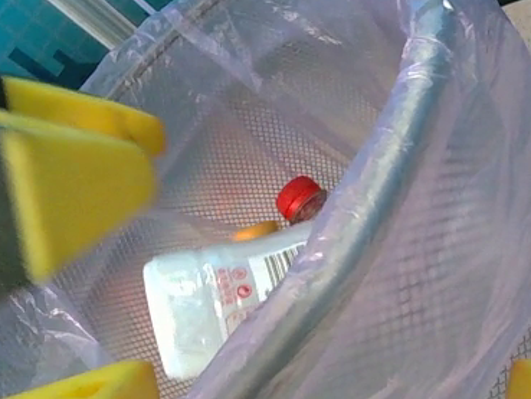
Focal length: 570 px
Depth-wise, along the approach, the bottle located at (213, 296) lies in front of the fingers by 0.12 m.
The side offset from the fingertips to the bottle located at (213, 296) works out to 0.05 m to the left.
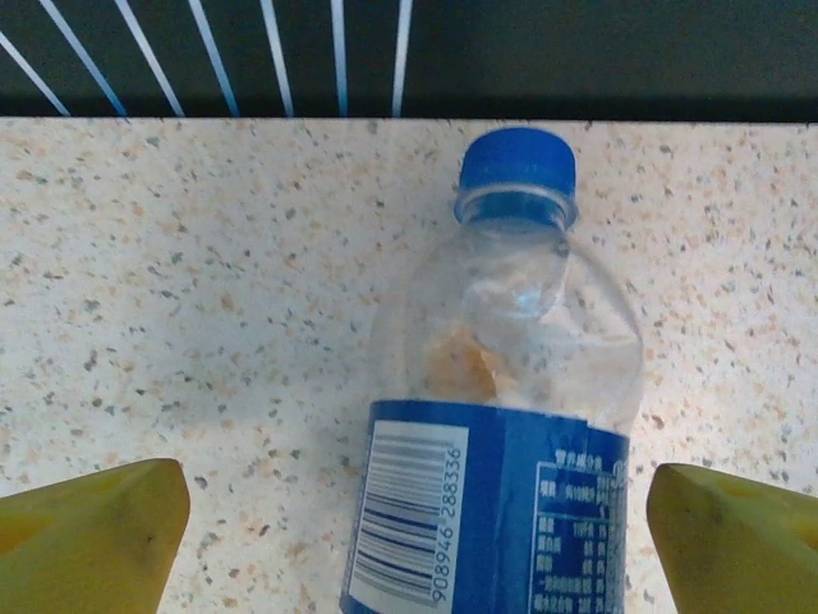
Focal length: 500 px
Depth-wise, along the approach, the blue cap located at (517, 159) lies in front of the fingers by 0.06 m.
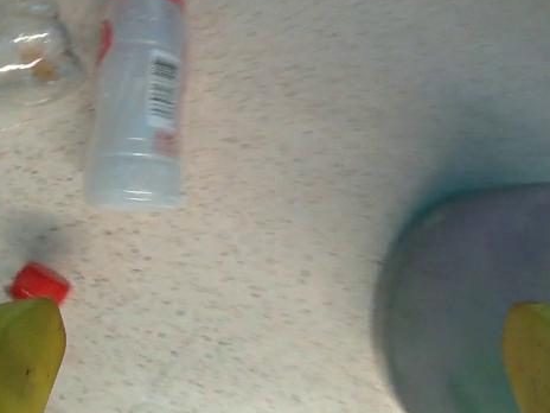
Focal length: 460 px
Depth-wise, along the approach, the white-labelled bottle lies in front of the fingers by 0.19 m.
